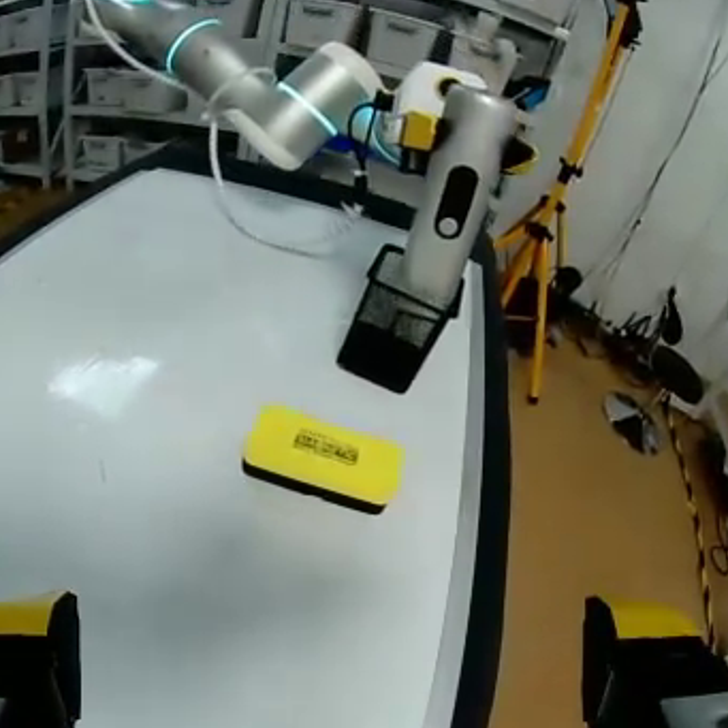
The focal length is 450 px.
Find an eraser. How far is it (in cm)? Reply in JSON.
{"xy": [321, 457], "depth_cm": 31.0}
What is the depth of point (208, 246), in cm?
51.5
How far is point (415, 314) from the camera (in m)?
0.35
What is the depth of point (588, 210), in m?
1.97
